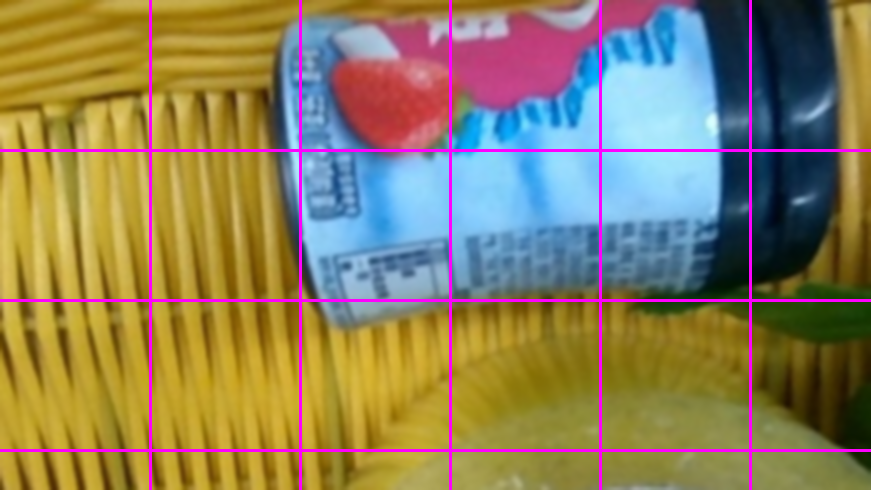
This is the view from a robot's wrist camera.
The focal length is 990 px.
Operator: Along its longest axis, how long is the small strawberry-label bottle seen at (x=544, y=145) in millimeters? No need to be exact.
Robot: 78
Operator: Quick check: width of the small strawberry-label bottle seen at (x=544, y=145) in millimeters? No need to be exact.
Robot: 41
